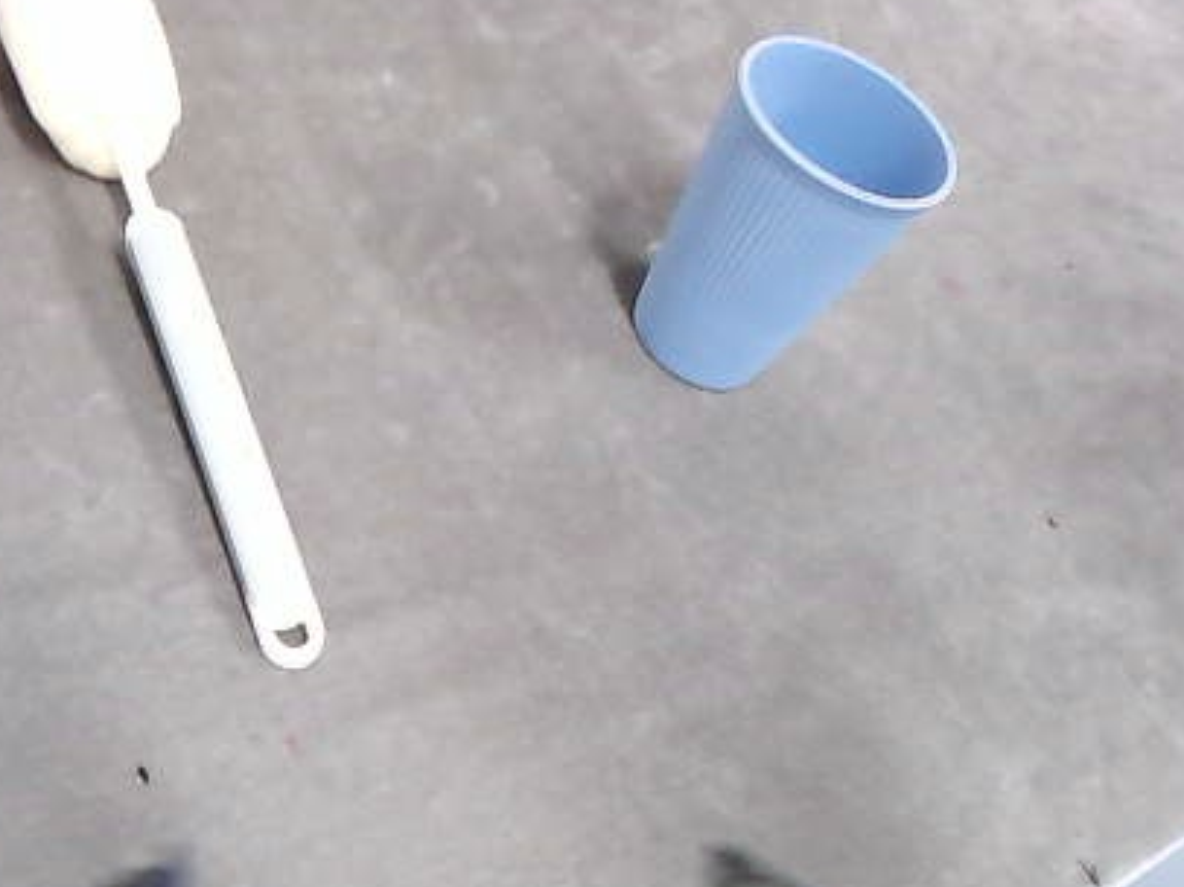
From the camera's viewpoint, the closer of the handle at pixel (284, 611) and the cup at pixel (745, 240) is the handle.
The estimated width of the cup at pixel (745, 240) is 70 mm.
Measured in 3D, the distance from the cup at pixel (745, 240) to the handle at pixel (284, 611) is 205 mm.
